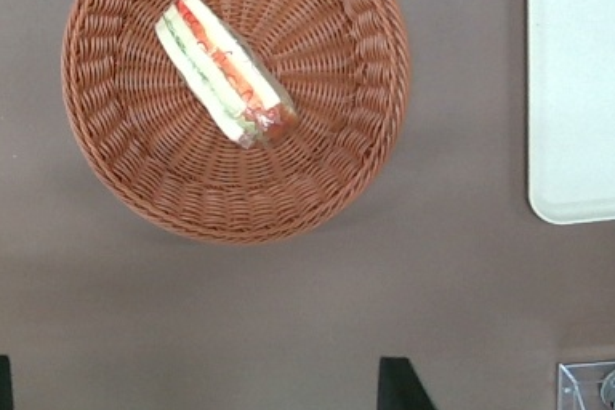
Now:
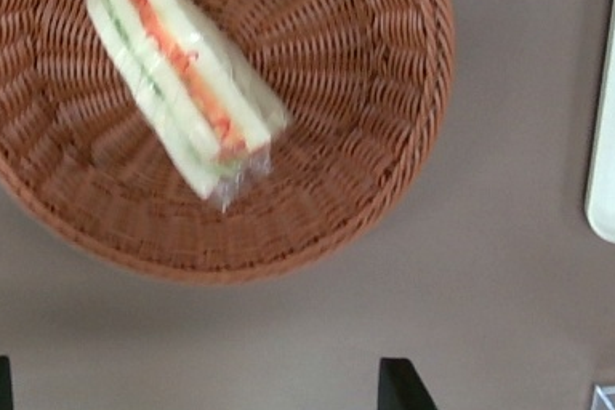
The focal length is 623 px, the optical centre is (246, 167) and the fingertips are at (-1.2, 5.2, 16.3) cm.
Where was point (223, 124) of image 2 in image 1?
[248, 92]
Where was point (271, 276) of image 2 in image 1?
[281, 237]
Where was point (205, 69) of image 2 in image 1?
[237, 60]
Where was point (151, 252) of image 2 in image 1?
[191, 217]
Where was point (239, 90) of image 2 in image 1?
[259, 72]
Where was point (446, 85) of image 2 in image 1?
[405, 84]
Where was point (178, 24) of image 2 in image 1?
[219, 34]
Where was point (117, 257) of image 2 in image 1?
[165, 218]
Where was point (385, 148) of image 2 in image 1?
[365, 136]
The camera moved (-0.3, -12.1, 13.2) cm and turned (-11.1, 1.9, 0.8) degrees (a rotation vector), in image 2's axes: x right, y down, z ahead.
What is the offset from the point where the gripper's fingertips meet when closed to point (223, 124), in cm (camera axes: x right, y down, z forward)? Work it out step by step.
Same point in image 1: (248, 92)
Lens distortion: small
Without the rotation = (248, 92) rotated by (11.1, -1.9, -0.8) degrees = (225, -35)
Parallax in y = -35 − 124 = -159 px
Pixels from centre = -35 − 167 = -202 px
Depth = (focal length × move down − pixels from centre × move ahead) ÷ parallax = (623 × (-12.1) − (-202) × 13.2) ÷ (-159) = (-7538.3 − (-2666.4)) ÷ (-159) = -4871.9 ÷ (-159) = 30.6 cm
Right of the camera = (x − centre x) × depth ÷ focal length = (223 − 246) × 30.6 ÷ 623 = -1.1 cm
Down from the camera = (y − centre y) × depth ÷ focal length = (124 − 167) × 30.6 ÷ 623 = -2.1 cm
From the fingertips = (right, down, depth) − fingertips = (-1.1, -2.1, 30.6) − (-1.2, 5.2, 16.3) = (0.1, -7.3, 14.3) cm
Would the fingertips close on that exact spot? no
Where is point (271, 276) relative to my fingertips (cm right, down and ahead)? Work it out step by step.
Same point in image 1: (281, 237)
Lens distortion: small
Without the rotation = (281, 237) rotated by (11.1, -1.9, -0.8) degrees = (260, 116)
Parallax in y = 116 − 276 = -160 px
Pixels from centre = 116 − 167 = -51 px
Depth = (focal length × move down − pixels from centre × move ahead) ÷ parallax = (623 × (-12.1) − (-51) × 13.2) ÷ (-160) = (-7538.3 − (-673.2)) ÷ (-160) = -6865.1 ÷ (-160) = 42.9 cm
Right of the camera = (x − centre x) × depth ÷ focal length = (271 − 246) × 42.9 ÷ 623 = 1.7 cm
Down from the camera = (y − centre y) × depth ÷ focal length = (276 − 167) × 42.9 ÷ 623 = 7.5 cm
From the fingertips = (right, down, depth) − fingertips = (1.7, 7.5, 42.9) − (-1.2, 5.2, 16.3) = (2.9, 2.3, 26.6) cm
Would the fingertips close on that exact spot? no
